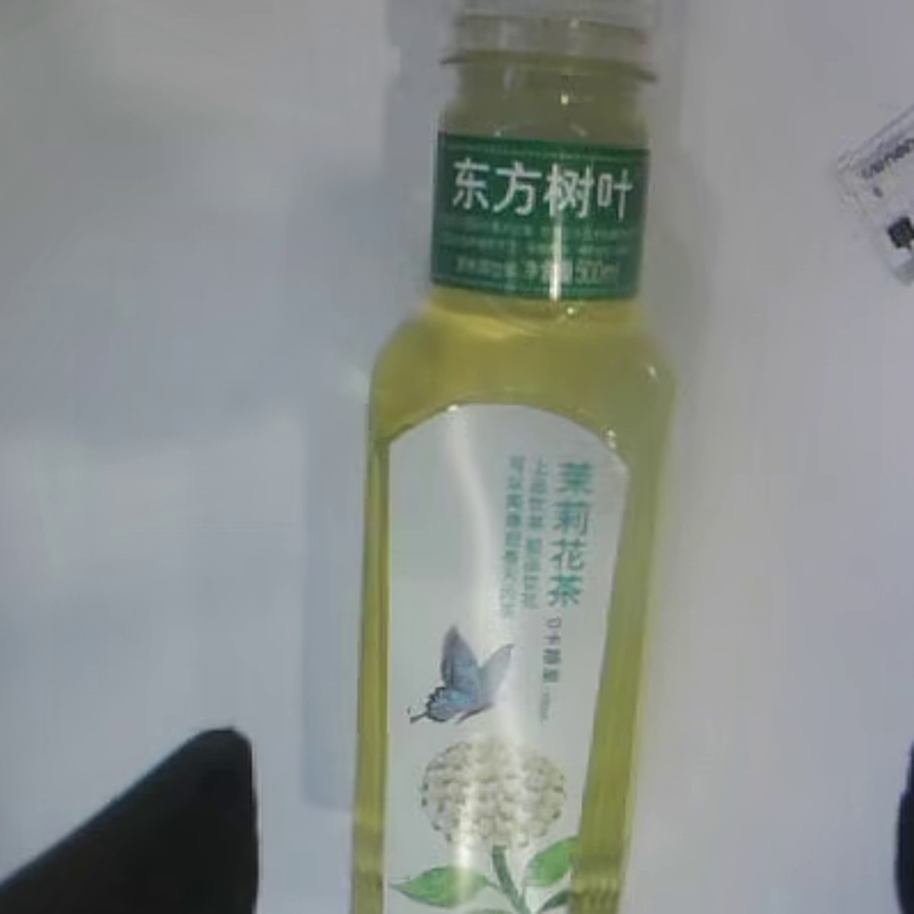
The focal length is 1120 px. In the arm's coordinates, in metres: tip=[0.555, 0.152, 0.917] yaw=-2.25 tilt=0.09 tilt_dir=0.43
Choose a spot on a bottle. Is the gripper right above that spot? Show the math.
Bottle: pixel (523, 395)
Spot straight below the gripper: (610, 524)
Error right in the picture: about -0.017 m
Error up in the picture: about 0.024 m
Picture right, in the arm's axes = (cos(yaw), sin(yaw)) = (cos(-2.25), sin(-2.25)) = (-0.628, -0.778)
Picture up, in the arm's axes = (-sin(yaw), cos(yaw)) = (0.778, -0.628)
Move = error right * picture right + error up * picture up = -0.017 * (-0.628, -0.778) + 0.024 * (0.778, -0.628) = (0.029, -0.002) m
New position = tip + move = (0.555, 0.152) + (0.029, -0.002) = (0.584, 0.150) m
Length of the move = sqrt(0.029^2 + (-0.002)^2) = 0.029 m
Lined up (within 0.02 m)? 0.029 >= 0.02, so no
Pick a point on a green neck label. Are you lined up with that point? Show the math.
Green neck label: pixel (539, 218)
Spot straight below the gripper: (610, 524)
Error right in the picture: about -0.015 m
Error up in the picture: about 0.054 m
Picture right, in the arm's axes = (cos(yaw), sin(yaw)) = (cos(-2.25), sin(-2.25)) = (-0.628, -0.778)
Picture up, in the arm's axes = (-sin(yaw), cos(yaw)) = (0.778, -0.628)
Move = error right * picture right + error up * picture up = -0.015 * (-0.628, -0.778) + 0.054 * (0.778, -0.628) = (0.051, -0.022) m
New position = tip + move = (0.555, 0.152) + (0.051, -0.022) = (0.606, 0.130) m
Length of the move = sqrt(0.051^2 + (-0.022)^2) = 0.056 m
Lined up (within 0.02 m)? 0.056 >= 0.02, so no
